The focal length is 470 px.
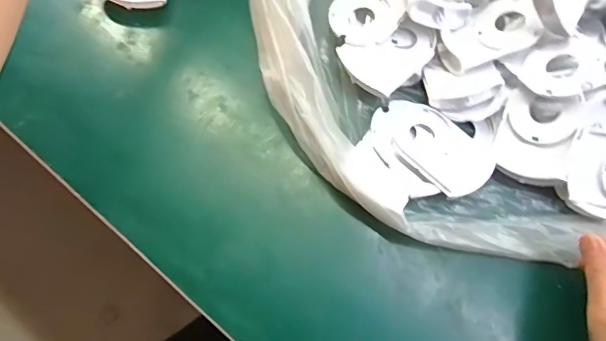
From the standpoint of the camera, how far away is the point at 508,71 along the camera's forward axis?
1.239 ft

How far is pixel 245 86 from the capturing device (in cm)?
40.7

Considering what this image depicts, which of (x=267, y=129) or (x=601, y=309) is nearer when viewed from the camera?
(x=601, y=309)

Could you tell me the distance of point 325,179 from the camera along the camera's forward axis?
1.225ft

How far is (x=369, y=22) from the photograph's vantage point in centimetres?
41.0

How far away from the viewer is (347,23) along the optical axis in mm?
409

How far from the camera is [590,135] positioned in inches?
13.90

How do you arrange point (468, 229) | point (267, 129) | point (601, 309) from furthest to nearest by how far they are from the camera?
point (267, 129)
point (468, 229)
point (601, 309)

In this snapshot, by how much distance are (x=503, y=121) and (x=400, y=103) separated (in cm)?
8.5

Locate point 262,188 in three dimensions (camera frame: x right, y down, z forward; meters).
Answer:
(-0.032, 0.015, 0.378)

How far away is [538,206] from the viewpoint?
14.87 inches

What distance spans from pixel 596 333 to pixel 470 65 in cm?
21.8

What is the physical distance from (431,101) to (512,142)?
0.073 metres

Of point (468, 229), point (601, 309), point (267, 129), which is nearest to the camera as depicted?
point (601, 309)

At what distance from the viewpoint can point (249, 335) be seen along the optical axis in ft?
1.091

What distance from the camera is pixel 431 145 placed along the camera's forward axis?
1.235ft

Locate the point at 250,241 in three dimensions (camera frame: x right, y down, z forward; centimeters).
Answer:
(-3.9, 5.4, 35.8)

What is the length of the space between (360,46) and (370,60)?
0.054ft

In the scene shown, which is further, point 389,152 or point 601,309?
point 389,152

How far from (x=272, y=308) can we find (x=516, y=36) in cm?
28.7

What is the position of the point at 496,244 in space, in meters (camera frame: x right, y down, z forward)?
(0.147, 0.056, 0.350)

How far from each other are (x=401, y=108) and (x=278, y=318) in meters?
0.194
